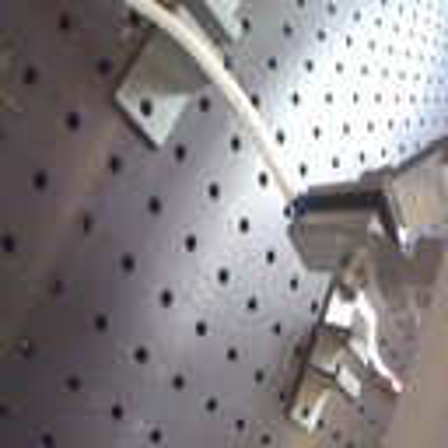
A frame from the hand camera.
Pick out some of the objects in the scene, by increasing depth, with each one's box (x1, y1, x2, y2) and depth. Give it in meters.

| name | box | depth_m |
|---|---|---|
| metal bracket | [116, 0, 242, 147] | 0.171 |
| metal bracket | [290, 284, 368, 430] | 0.224 |
| white cable | [357, 290, 402, 392] | 0.265 |

